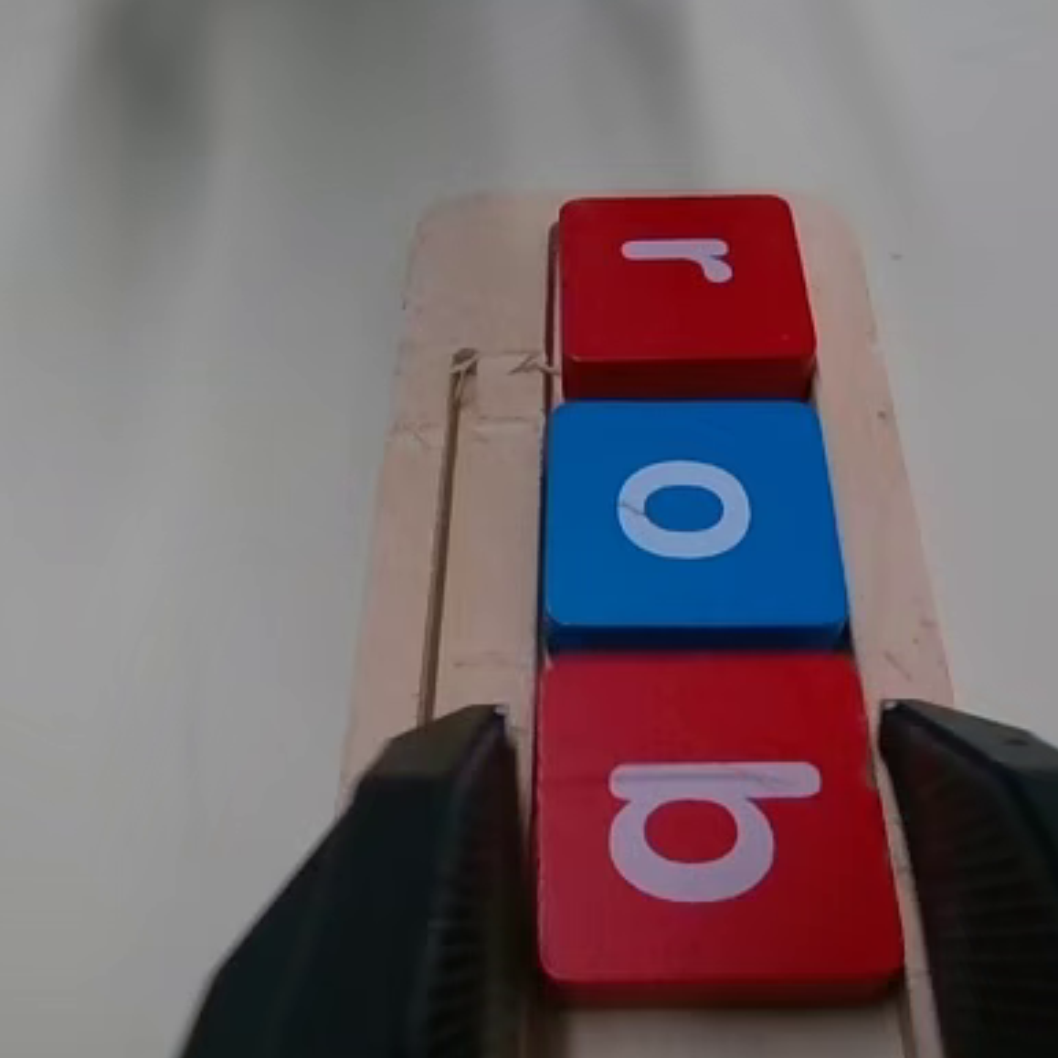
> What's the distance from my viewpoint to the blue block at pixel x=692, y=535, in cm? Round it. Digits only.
12
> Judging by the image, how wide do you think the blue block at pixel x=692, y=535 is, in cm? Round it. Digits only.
3
